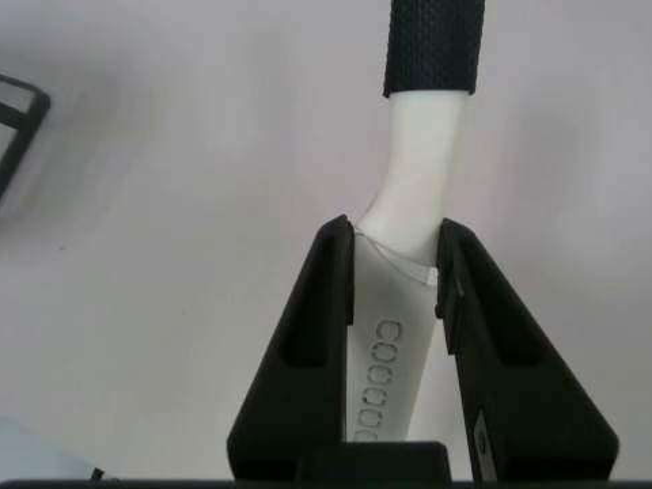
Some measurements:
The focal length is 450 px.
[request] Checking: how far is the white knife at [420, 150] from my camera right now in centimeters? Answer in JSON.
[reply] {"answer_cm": 10.1}
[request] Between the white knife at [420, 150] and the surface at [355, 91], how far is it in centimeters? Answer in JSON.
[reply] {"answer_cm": 15.4}
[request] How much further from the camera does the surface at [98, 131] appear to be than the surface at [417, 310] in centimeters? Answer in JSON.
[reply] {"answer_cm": 15.0}
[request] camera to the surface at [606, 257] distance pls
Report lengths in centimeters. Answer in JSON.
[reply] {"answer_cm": 20.6}
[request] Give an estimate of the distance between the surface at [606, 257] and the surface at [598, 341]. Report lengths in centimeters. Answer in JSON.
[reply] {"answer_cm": 4.1}
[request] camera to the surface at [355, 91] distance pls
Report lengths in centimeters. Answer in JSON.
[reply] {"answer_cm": 24.2}
